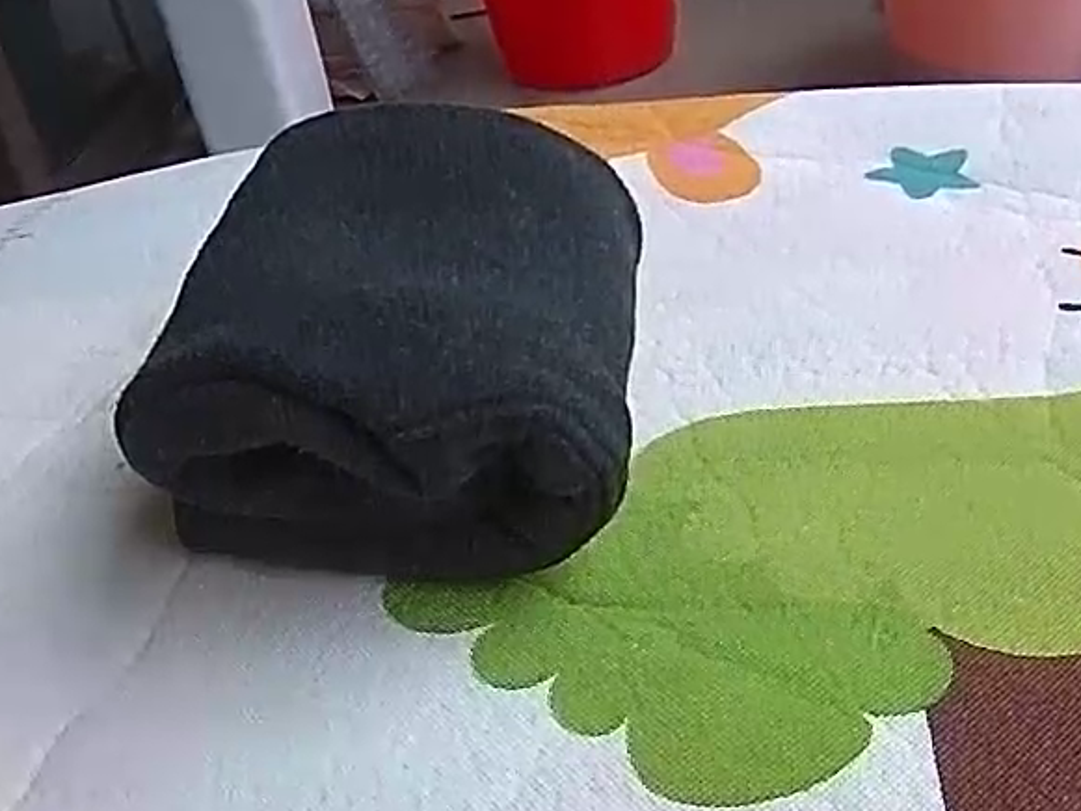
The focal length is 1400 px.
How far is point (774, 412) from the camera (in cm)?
38.6
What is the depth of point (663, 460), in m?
0.378
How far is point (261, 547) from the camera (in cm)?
38.5
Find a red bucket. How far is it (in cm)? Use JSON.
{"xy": [568, 13], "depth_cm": 185.7}
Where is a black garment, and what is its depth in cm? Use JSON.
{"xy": [382, 376], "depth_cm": 31.4}
